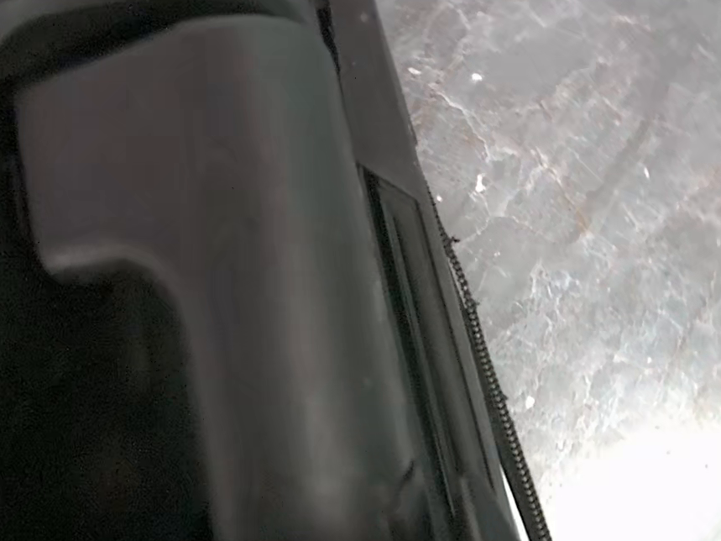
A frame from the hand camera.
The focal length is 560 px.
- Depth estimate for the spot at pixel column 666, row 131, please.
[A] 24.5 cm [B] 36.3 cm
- [A] 24.5 cm
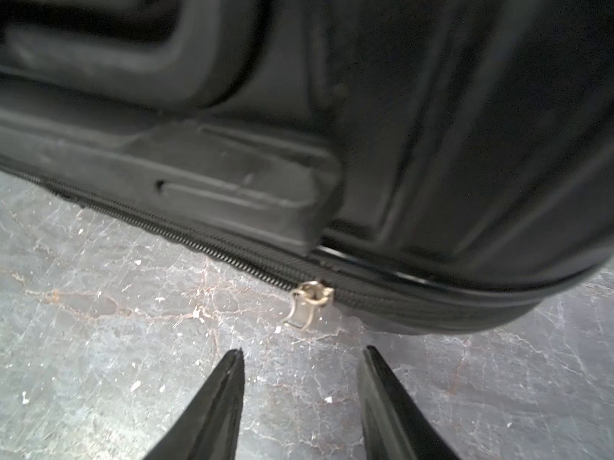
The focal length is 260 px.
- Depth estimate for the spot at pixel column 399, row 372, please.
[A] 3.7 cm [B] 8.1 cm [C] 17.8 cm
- [C] 17.8 cm
